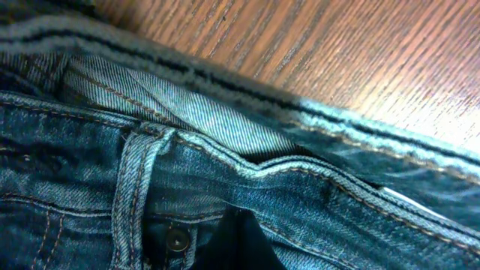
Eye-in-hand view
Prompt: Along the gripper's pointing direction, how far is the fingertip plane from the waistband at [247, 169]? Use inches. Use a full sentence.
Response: The waistband at [247, 169] lies ahead of the gripper tips, along the gripper axis, by 0.3 in.

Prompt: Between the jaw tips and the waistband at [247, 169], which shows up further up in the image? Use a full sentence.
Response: The waistband at [247, 169] is further up in the image.

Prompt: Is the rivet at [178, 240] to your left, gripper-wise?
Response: Yes.

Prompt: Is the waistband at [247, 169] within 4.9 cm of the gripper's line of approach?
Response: Yes.

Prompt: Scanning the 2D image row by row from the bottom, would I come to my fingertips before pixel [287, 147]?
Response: Yes.

